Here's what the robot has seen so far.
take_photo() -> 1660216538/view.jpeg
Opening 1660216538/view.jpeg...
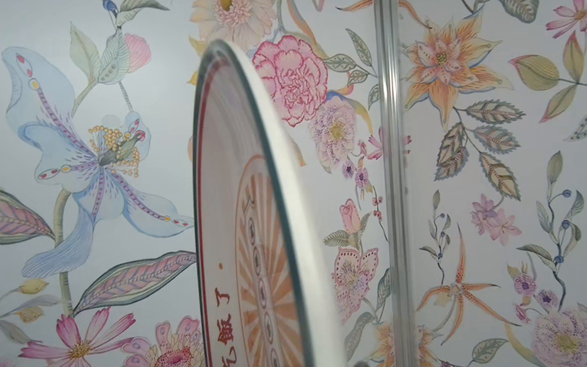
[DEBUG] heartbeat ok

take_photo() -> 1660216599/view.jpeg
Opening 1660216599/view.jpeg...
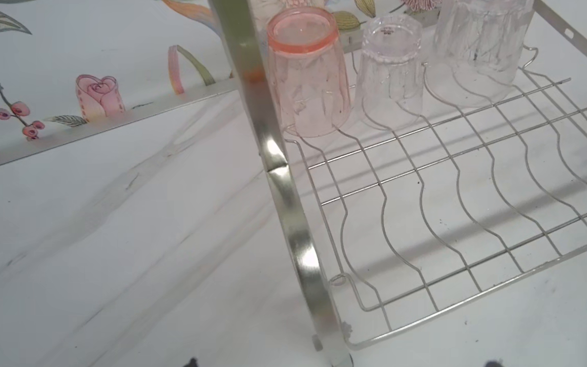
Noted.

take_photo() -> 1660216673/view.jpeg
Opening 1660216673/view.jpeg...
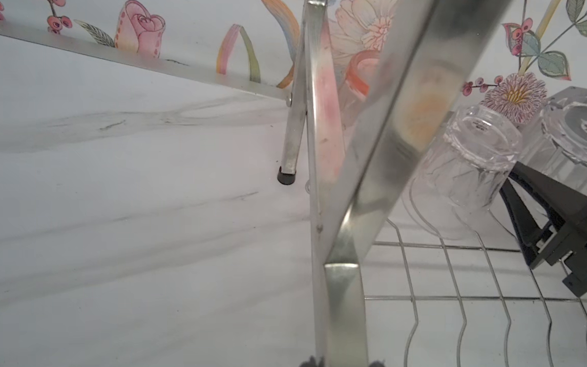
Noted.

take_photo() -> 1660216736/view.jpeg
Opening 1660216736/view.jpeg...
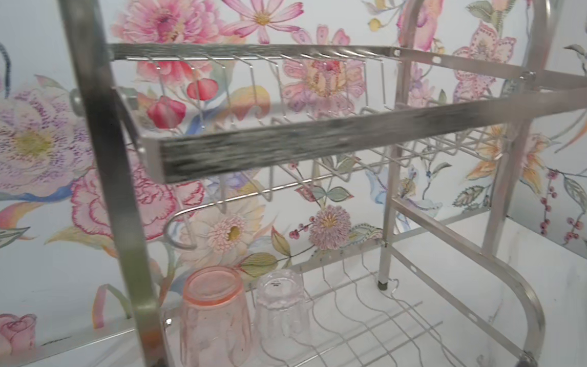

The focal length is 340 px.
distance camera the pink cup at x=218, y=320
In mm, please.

about 343 millimeters

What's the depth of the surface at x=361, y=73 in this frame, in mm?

about 564 millimeters

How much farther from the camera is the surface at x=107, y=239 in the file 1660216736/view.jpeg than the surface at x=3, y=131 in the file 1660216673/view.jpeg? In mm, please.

189 millimeters

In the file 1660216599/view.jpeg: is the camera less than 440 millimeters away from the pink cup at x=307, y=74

yes

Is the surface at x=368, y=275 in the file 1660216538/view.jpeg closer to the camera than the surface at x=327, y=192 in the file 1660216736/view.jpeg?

no

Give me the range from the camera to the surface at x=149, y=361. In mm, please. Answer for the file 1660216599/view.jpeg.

about 284 millimeters

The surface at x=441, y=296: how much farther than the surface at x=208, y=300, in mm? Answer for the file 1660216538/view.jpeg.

about 474 millimeters

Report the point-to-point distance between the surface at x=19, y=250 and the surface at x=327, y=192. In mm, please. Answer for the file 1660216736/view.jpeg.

about 418 millimeters

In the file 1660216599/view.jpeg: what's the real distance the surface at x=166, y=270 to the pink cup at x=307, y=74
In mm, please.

about 201 millimeters

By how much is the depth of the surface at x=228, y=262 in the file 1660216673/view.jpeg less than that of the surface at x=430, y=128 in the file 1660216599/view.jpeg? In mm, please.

99 millimeters

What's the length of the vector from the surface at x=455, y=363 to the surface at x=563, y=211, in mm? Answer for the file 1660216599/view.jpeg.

about 170 millimeters

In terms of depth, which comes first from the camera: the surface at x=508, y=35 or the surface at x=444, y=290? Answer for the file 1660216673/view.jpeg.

the surface at x=444, y=290

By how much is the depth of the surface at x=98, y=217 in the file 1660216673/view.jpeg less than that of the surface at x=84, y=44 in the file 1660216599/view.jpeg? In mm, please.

141 millimeters

